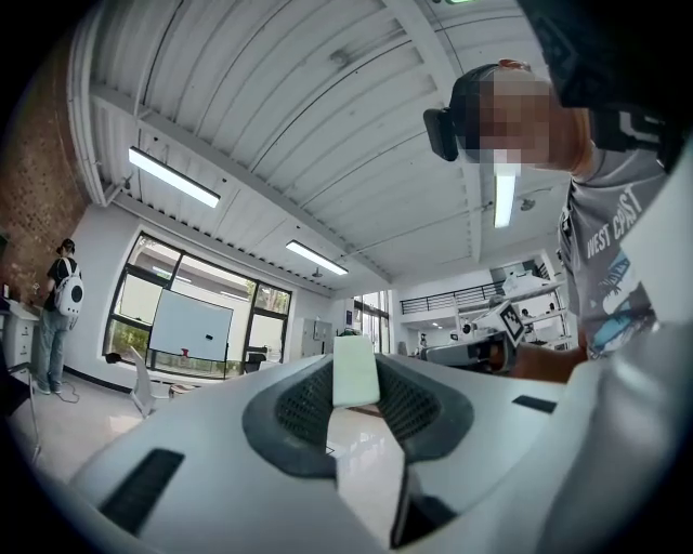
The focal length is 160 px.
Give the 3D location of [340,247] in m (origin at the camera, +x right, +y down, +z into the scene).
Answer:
(-0.127, -0.450, 2.560)

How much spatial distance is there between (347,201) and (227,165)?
1406mm

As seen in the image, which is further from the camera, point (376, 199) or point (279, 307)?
point (279, 307)

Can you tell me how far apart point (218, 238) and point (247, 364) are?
2.33 meters

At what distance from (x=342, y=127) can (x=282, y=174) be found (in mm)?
828

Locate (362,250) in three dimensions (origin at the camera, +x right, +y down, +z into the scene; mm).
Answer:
(233, -429, 2757)

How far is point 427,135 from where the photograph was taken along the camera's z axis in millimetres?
1122

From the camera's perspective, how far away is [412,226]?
2306 mm

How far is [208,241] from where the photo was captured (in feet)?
8.19

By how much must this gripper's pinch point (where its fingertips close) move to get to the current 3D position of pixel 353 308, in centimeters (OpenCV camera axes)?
(17.7, 118.2, 582.8)

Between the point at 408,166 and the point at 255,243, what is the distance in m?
2.80

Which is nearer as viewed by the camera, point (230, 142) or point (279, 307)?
point (230, 142)

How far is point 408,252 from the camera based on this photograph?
2.96 meters

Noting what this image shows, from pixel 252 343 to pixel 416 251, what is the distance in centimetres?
389.5

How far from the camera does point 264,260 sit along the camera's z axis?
3392 mm

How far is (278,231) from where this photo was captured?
97.56 inches

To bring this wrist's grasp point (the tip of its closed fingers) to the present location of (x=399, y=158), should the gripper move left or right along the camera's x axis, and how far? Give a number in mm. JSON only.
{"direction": "right", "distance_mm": 491}

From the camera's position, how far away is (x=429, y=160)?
1351 mm

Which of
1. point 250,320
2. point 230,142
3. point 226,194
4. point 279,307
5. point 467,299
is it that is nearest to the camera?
point 230,142

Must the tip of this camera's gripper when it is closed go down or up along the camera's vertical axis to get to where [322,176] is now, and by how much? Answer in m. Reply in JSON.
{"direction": "up", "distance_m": 1.130}

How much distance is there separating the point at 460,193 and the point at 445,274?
1.96 m

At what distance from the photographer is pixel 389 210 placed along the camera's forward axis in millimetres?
2036

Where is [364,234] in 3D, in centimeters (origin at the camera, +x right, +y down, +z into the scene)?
(25.0, -65.3, 252.3)

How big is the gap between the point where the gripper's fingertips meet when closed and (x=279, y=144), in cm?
185.4

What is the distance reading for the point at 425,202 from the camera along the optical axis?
6.133 feet

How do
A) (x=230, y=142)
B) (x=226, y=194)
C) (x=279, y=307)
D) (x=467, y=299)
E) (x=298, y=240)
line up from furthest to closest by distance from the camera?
(x=467, y=299) > (x=279, y=307) > (x=298, y=240) > (x=226, y=194) > (x=230, y=142)

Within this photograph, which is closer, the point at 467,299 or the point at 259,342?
the point at 259,342
